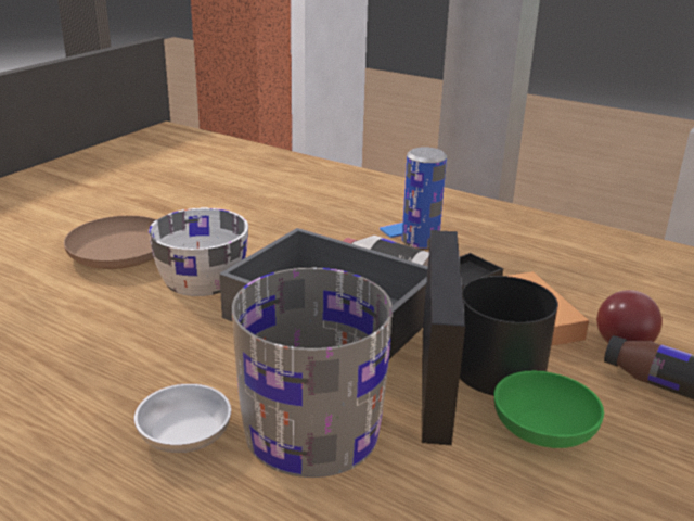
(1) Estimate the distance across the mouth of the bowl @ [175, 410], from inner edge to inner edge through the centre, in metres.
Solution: approx. 0.084m
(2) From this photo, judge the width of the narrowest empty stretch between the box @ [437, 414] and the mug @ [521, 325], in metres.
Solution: approx. 0.005m
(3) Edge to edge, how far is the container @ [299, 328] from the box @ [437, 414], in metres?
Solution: approx. 0.034m
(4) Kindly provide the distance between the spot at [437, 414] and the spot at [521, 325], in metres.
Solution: approx. 0.122m
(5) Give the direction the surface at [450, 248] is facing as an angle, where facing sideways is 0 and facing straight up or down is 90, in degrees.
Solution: approx. 90°
